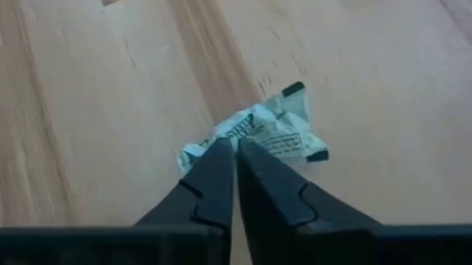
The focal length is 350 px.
Question: In the picture from the camera on the wrist, what's the up/down difference between the green-and-white packet at pixel (271, 122) and the gripper's direction line? [millimeters]
Answer: 6 up

Question: gripper to the green-and-white packet at pixel (271, 122): go left or go right?
Answer: right

Question: How much distance separates the camera from the green-and-white packet at pixel (271, 122)? [millimeters]
Answer: 119

